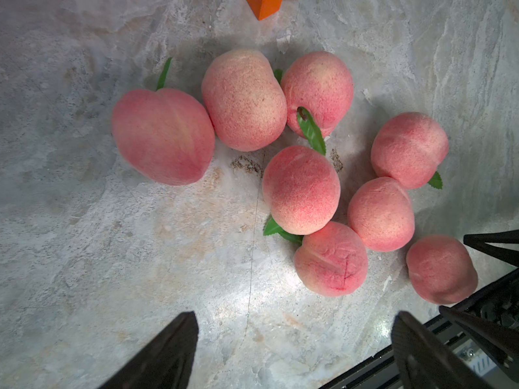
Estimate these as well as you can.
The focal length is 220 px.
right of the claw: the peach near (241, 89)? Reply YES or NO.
NO
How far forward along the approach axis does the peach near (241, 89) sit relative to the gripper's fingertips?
5.2 in
